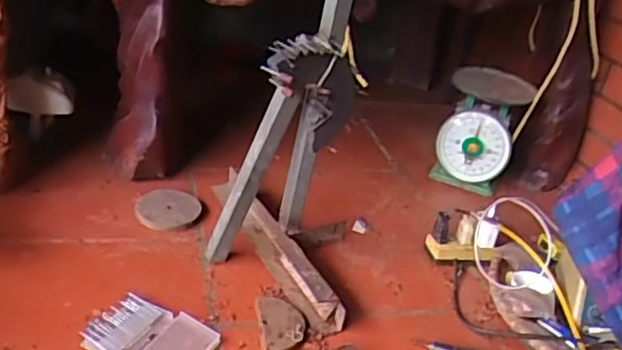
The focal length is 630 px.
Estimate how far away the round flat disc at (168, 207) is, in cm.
98.0
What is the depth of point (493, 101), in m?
1.11
